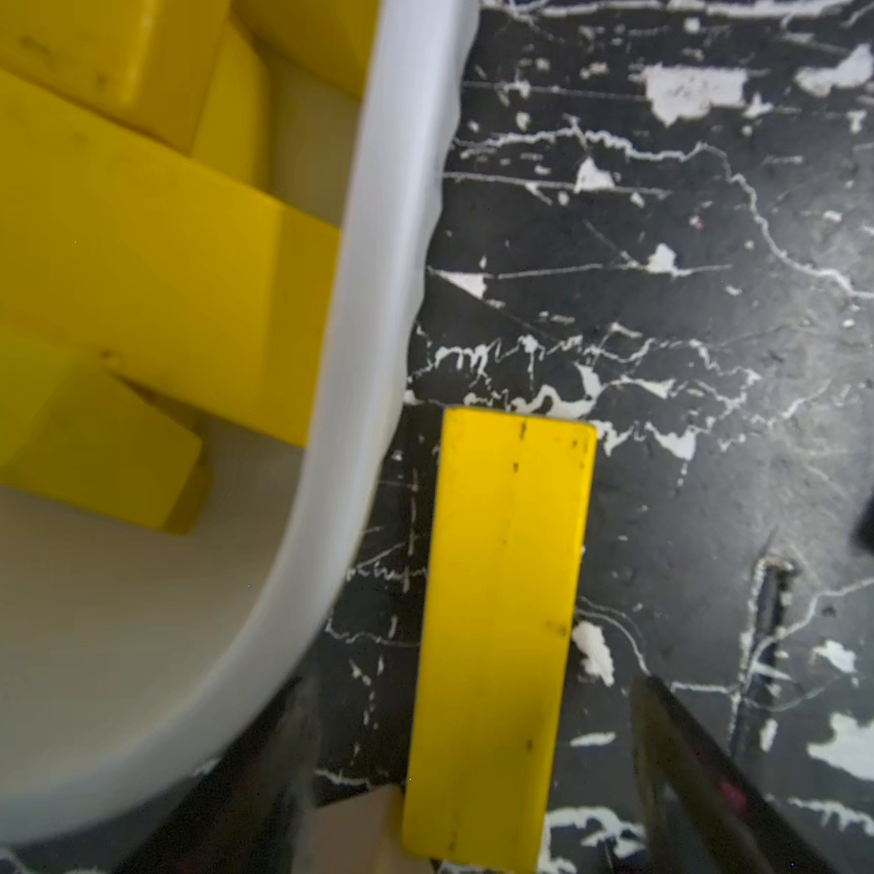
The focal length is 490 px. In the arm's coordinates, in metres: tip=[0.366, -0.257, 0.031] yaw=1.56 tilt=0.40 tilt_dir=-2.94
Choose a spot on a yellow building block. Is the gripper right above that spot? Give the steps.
Yellow building block: at (505, 620)
Going straight down, the gripper lands at: (480, 691)
Gap right in the image: about 0.005 m
Gap up in the image: about 0.014 m
Image right, in the arm's axes = (cos(yaw), sin(yaw)) = (cos(1.56), sin(1.56)) = (0.011, 1.000)
Image up, in the arm's axes = (-sin(yaw), cos(yaw)) = (-1.000, 0.011)
Move = gap right * image right + gap up * image up = 0.005 * (0.011, 1.000) + 0.014 * (-1.000, 0.011) = (-0.014, 0.005) m
Target = tip + move = (0.366, -0.257) + (-0.014, 0.005) = (0.352, -0.252) m
Distance to move = sqrt((-0.014)^2 + 0.005^2) = 0.015 m
Lined up (within 0.02 m)? 0.015 < 0.02, so yes
